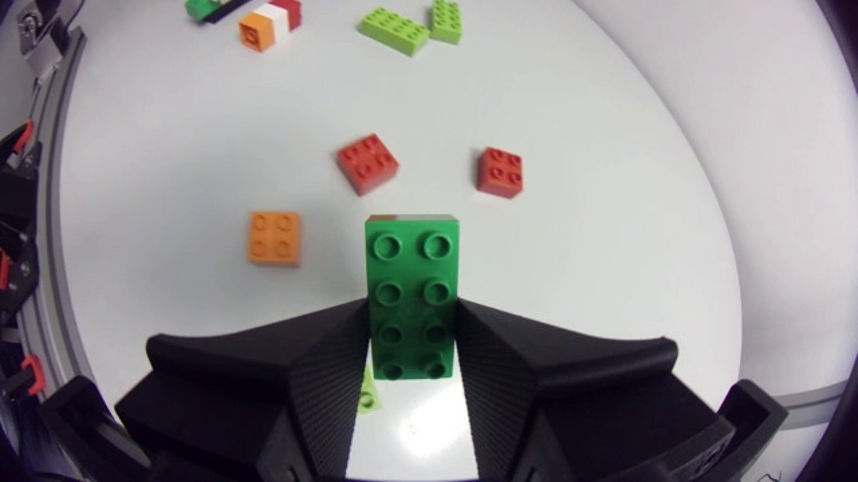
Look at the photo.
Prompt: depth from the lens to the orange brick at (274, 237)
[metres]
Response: 0.170 metres.

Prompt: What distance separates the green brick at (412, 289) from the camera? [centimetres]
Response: 10.1 centimetres.

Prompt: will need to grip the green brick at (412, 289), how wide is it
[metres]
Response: 0.030 metres.

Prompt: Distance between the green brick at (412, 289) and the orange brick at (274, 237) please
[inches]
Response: 4.3 inches.

